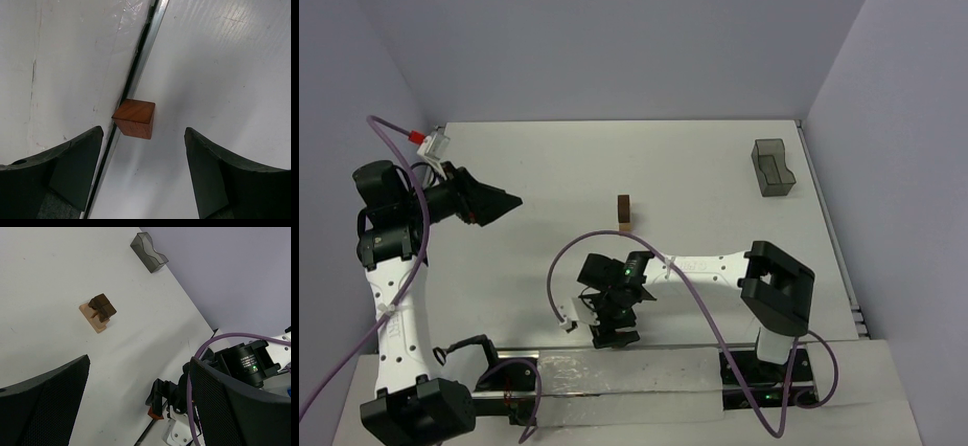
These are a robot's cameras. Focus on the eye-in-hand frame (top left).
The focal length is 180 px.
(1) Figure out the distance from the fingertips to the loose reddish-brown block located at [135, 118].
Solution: 1.6 centimetres.
